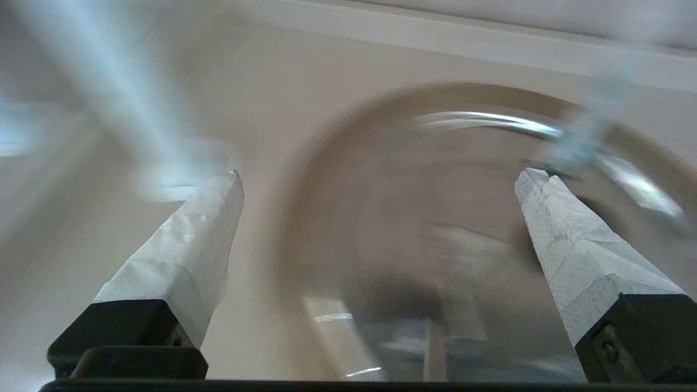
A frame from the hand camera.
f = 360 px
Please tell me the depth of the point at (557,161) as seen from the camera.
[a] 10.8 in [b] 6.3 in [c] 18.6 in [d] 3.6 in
a
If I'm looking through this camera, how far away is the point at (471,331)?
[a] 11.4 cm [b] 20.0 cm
b
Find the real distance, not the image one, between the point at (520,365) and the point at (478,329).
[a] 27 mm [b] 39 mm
a
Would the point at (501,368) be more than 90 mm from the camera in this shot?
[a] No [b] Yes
b
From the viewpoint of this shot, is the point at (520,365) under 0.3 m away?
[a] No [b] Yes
b
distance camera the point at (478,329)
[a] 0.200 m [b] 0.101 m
a
